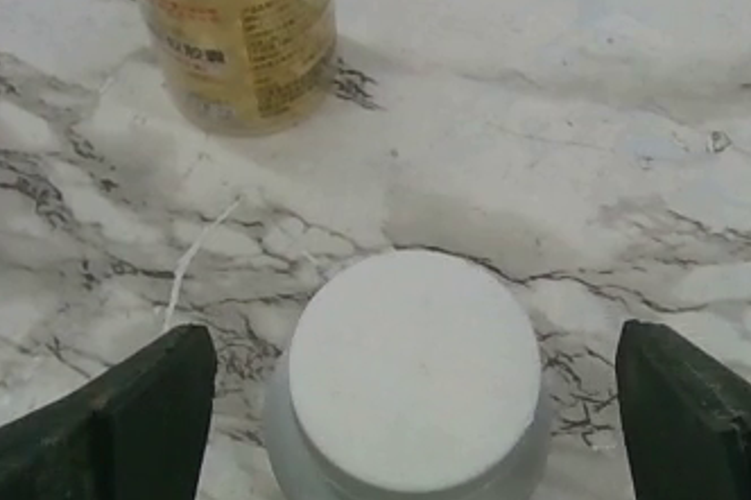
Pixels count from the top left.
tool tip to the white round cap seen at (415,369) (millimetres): 15
